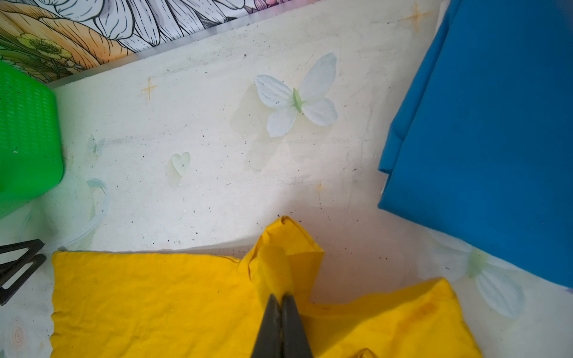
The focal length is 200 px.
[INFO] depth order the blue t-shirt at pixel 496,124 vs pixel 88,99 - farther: pixel 88,99
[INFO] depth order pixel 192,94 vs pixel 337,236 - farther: pixel 192,94
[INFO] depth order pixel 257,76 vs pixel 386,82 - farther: pixel 257,76
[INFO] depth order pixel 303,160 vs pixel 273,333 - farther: pixel 303,160
